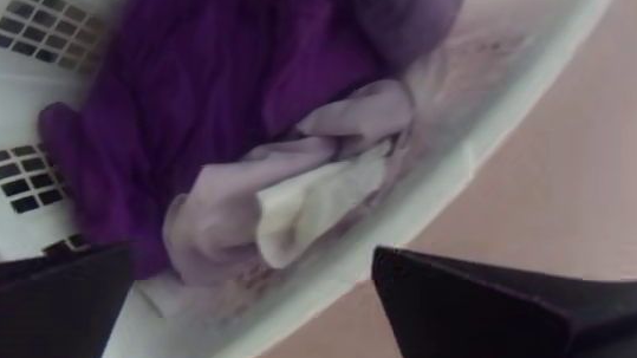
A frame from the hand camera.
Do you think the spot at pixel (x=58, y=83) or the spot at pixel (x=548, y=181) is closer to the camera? It looks like the spot at pixel (x=548, y=181) is nearer.
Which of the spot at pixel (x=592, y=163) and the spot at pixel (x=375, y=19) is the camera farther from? It would be the spot at pixel (x=375, y=19).
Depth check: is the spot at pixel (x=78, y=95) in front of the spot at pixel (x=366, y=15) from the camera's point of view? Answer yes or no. no
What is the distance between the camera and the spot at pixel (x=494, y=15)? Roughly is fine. Maybe 12 in.
